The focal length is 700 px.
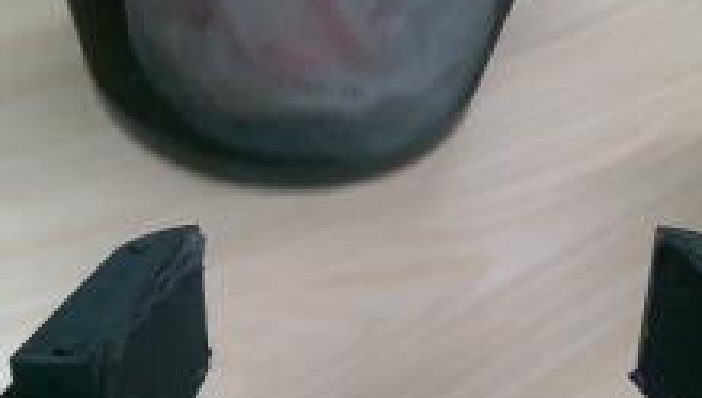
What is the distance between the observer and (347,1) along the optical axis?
0.230 m

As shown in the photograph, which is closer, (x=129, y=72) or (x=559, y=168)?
(x=129, y=72)

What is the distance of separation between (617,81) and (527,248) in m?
0.137

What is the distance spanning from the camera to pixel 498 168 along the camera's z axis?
1.038 ft

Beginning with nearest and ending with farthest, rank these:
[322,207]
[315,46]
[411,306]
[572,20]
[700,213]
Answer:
[315,46], [411,306], [322,207], [700,213], [572,20]

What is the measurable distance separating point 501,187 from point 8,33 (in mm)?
242

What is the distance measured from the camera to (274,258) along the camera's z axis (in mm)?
269

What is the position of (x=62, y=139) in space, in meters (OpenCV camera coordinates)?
(-0.121, -0.024, 0.296)

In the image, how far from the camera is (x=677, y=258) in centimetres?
9.2

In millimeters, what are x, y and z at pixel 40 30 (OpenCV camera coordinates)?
(-149, -80, 342)

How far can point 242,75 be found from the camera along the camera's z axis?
9.87 inches

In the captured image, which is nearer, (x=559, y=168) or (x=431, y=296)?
(x=431, y=296)

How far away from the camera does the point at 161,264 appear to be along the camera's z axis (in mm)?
89

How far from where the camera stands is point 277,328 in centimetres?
24.9

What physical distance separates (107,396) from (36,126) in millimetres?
261

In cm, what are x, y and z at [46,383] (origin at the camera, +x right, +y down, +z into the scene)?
(-3.0, 1.8, 6.7)

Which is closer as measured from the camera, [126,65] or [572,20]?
[126,65]

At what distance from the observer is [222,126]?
0.887 feet

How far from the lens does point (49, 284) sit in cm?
25.0

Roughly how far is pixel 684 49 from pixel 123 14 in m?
0.311

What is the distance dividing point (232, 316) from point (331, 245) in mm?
50

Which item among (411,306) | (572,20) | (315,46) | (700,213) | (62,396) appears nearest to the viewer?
(62,396)
